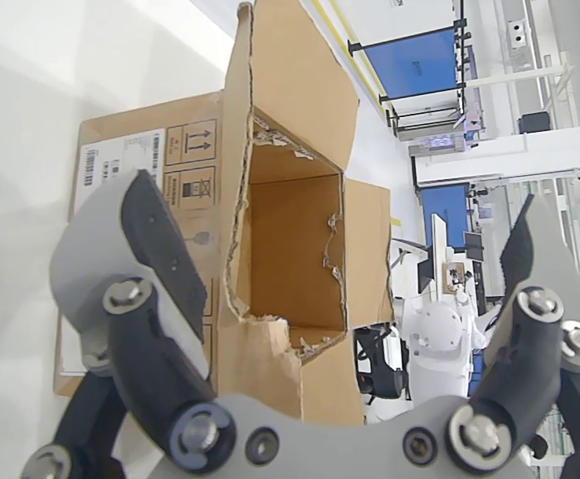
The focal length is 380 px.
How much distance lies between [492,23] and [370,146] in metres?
3.347

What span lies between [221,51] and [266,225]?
0.923ft

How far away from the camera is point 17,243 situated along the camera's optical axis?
318 millimetres

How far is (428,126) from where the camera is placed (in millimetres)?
5291

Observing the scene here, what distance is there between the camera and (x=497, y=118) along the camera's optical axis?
221.56 inches

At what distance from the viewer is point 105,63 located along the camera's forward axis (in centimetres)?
38.3

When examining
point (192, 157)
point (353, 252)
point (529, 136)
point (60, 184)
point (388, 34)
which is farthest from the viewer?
point (529, 136)

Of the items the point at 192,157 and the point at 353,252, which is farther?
the point at 353,252

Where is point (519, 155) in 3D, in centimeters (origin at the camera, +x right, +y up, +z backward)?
(338.7, 120.5, -505.4)

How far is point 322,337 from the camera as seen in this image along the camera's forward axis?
48.9 centimetres

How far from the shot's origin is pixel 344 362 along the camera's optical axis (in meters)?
0.503

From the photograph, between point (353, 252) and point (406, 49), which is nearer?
point (353, 252)

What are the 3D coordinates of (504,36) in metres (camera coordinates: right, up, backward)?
(3.353, 3.173, -5.111)

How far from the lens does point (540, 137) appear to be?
4.779 metres

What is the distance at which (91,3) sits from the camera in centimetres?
36.5

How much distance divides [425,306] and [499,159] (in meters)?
5.552

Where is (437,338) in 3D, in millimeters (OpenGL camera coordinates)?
(260, -175, -662)

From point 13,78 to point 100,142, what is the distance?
0.079 m

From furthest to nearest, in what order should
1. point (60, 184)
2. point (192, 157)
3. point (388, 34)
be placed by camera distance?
point (388, 34) → point (60, 184) → point (192, 157)

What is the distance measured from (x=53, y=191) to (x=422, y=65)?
4.148m

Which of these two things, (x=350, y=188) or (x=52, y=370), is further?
(x=350, y=188)

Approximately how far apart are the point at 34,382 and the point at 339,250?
14.23 inches

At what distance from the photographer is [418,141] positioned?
591.4 centimetres
